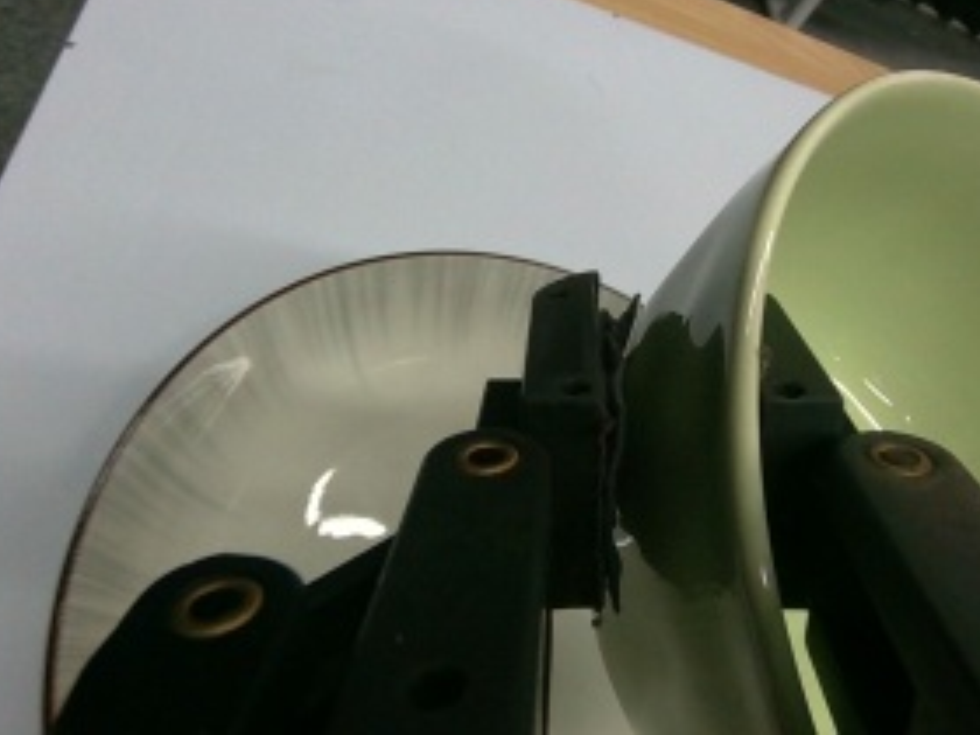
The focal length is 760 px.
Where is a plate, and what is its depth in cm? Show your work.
Pixel: (274, 442)
Endpoints: (65, 573), (563, 274)
Span in pixels = √((563 − 65)² + (573 − 274)²) = 581 px
Actual span ≈ 13.4 cm
Depth = focal length × actual span ÷ span in pixels = 760 × 13.4 ÷ 581 = 17.5 cm
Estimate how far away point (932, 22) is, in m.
2.390
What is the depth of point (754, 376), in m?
0.077
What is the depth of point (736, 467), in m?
0.073
